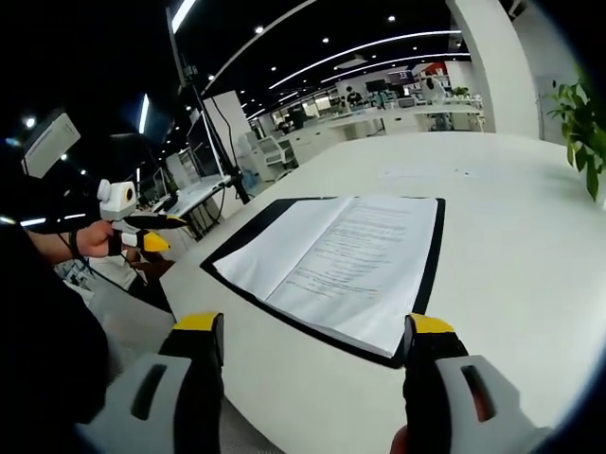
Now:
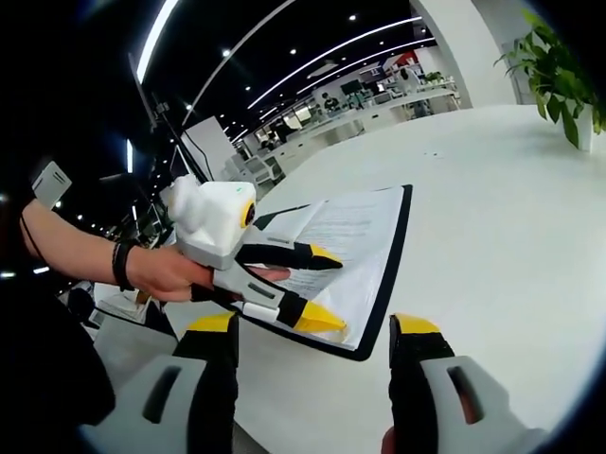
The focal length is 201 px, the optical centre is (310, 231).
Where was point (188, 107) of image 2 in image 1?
[211, 77]
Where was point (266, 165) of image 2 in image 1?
[279, 148]
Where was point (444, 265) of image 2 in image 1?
[474, 284]
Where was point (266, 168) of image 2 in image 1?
[279, 151]
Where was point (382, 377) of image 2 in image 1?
hidden
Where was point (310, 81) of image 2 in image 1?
[335, 73]
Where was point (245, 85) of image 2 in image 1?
[272, 65]
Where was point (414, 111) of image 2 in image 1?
[435, 121]
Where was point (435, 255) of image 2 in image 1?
[466, 274]
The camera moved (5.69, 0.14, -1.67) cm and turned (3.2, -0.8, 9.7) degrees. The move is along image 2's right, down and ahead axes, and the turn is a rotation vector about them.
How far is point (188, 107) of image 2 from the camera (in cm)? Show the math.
Same point in image 1: (211, 77)
Lens distortion: too large to triangulate
Depth by eye: about 298.1 cm
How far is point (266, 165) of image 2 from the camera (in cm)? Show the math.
Same point in image 1: (279, 148)
Lens distortion: too large to triangulate
Depth by eye: about 321.7 cm
